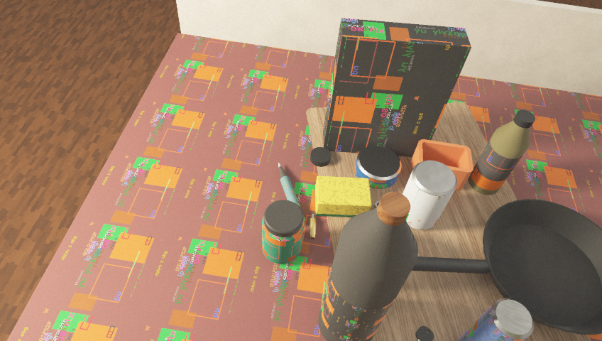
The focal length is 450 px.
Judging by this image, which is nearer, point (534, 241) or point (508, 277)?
point (508, 277)

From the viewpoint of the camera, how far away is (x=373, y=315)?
54.9 cm

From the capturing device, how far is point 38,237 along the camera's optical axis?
5.264 ft

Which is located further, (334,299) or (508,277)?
(508,277)

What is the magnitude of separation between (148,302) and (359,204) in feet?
1.22

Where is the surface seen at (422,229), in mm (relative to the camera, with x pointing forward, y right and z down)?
(788, 213, 103)

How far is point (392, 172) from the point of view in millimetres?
828

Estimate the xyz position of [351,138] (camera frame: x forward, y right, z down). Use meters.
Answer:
(0.865, 0.096, -0.062)

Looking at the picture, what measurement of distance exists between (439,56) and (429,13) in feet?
1.20

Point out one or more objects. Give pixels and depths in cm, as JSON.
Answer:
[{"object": "pan", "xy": [540, 263], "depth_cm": 76.5}, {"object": "can", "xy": [429, 193], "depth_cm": 71.2}, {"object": "bottle", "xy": [368, 271], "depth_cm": 47.2}, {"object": "cap", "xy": [320, 156], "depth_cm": 86.9}]

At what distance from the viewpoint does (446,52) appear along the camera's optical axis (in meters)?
0.71

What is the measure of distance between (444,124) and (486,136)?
9.2 cm

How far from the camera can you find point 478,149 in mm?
930

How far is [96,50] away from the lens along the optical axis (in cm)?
228.7

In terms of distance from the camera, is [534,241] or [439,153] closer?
[534,241]

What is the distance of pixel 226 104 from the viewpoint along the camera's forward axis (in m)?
0.96

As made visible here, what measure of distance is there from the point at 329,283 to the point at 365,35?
1.250 feet

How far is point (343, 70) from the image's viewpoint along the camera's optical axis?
2.431ft
